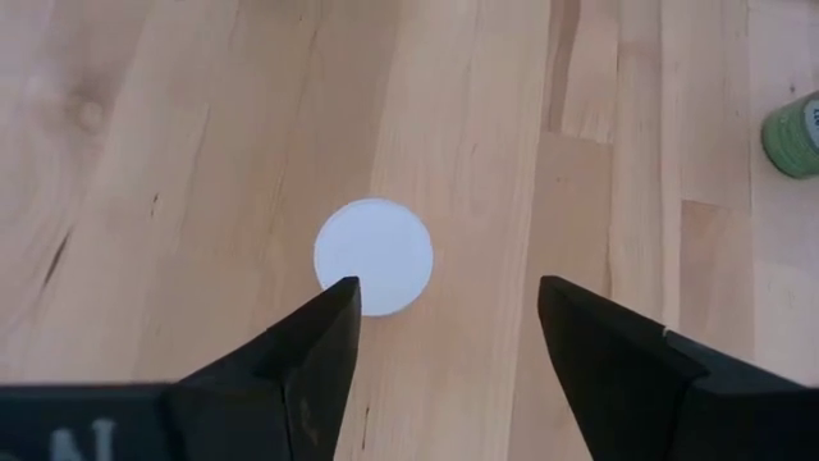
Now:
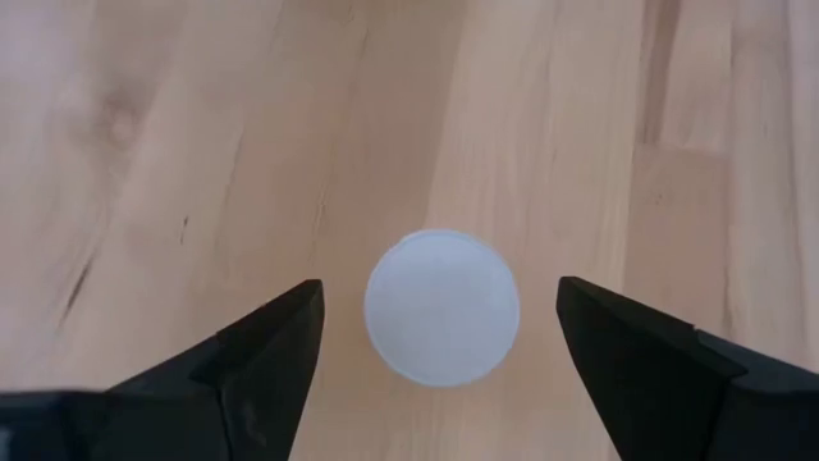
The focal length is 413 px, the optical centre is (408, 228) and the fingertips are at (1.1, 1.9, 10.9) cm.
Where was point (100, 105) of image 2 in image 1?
[67, 95]
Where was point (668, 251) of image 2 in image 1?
[564, 222]
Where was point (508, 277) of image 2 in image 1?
[425, 236]
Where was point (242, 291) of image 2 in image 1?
[207, 260]
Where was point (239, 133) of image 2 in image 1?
[202, 121]
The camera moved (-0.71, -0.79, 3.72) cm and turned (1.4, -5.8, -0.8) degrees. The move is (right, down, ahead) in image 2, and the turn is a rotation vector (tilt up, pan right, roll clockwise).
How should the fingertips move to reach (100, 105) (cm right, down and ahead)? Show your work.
Same point in image 1: (67, 95)
Lens distortion: small
Corrected for the turn = (67, 95) rotated by (-1.4, 5.8, 0.8) degrees = (136, 111)
Shift in x = 136 − 100 = 36 px
Pixels from centre = 136 − 408 = -272 px
Depth = (focal length × move right − pixels from centre × move ahead) / shift = (413 × (-0.71) − (-272) × 3.72) / 36 = (-293.23 − (-1011.84)) / 36 = 718.61 / 36 = 20.0 cm
Right of the camera ≈ -15.2 cm
Down from the camera ≈ -6.0 cm
From the fingertips = (right, down, depth) − fingertips = (-15.2, -6.0, 20.0) − (1.1, 1.9, 10.9) = (-16.3, -7.9, 9.1) cm
Between the fingers? no
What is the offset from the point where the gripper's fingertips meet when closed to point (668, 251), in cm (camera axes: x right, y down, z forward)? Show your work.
Same point in image 1: (564, 222)
Lens distortion: small
Corrected for the turn = (564, 222) rotated by (-1.4, 5.8, 0.8) degrees = (614, 235)
Shift in x = 614 − 668 = -54 px
Pixels from centre = 614 − 408 = 206 px
Depth = (focal length × move right − pixels from centre × move ahead) / shift = (413 × (-0.71) − 206 × 3.72) / (-54) = (-293.23 − 766.32) / (-54) = -1059.55 / (-54) = 19.6 cm
Right of the camera ≈ 12.5 cm
Down from the camera ≈ 1.1 cm
From the fingertips = (right, down, depth) − fingertips = (12.5, 1.1, 19.6) − (1.1, 1.9, 10.9) = (11.4, -0.8, 8.7) cm
Between the fingers? no
